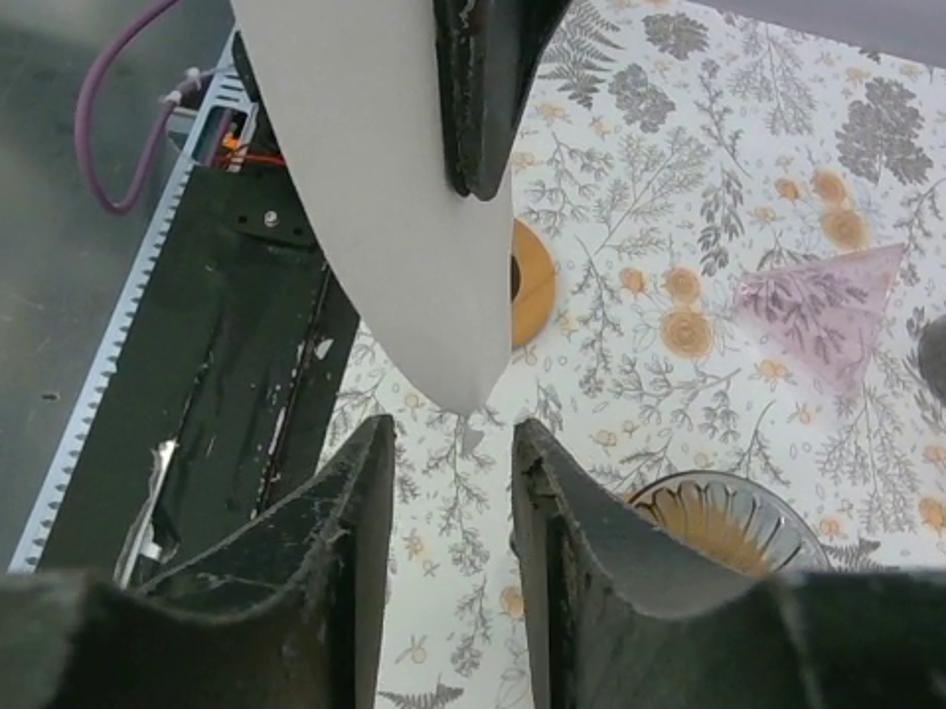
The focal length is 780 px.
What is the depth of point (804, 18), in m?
0.784
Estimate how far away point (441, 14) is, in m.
0.115
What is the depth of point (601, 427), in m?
0.530
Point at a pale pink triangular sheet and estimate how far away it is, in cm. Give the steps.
Location: (818, 309)
Endpoints: (745, 278), (880, 322)
Size in the image = √((880 - 745)² + (322 - 278)²) = 142 px
Physical size ≈ 11.1 cm
Depth = focal length · physical size / size in the image = 780 · 11.1 / 142 = 61.0 cm
